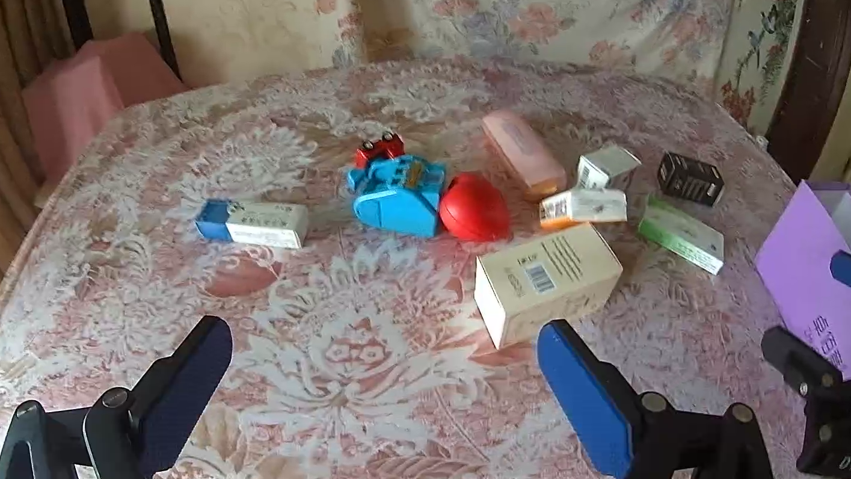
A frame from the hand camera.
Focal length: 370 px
Tell me the width of the blue toy located at (400, 190) in the real world. I need it in centimetres. 6.7 centimeters
So how far away from us is the blue toy located at (400, 190) in this picture in centimetres? 30.4 centimeters
Straight-line distance, the pink case located at (527, 157) to the blue toy located at (400, 190) in centimetres? 14.0 centimeters
